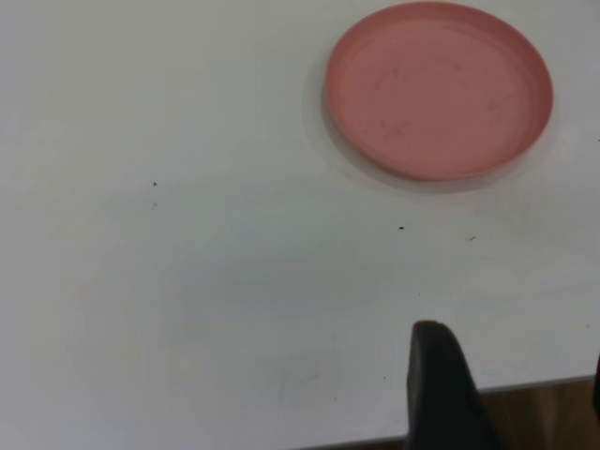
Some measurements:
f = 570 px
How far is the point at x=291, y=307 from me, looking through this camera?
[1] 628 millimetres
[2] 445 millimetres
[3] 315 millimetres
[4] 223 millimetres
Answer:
2
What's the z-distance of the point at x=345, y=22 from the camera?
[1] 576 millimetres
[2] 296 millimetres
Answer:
1
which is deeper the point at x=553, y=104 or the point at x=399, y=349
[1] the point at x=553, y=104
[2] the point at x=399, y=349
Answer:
1
